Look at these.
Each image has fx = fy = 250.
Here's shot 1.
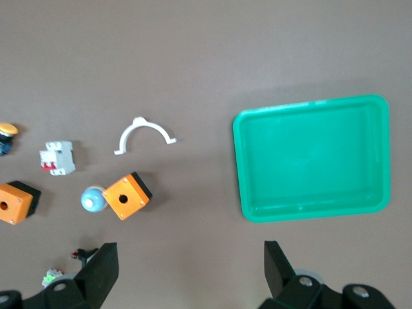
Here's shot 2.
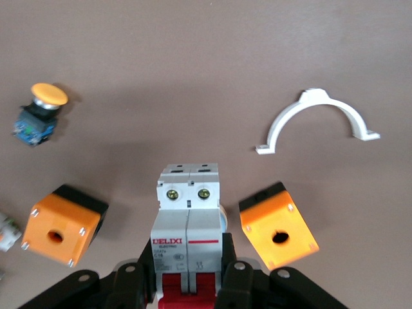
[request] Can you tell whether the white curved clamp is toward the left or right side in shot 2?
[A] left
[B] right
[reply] B
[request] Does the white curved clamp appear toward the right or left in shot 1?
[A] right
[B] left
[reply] B
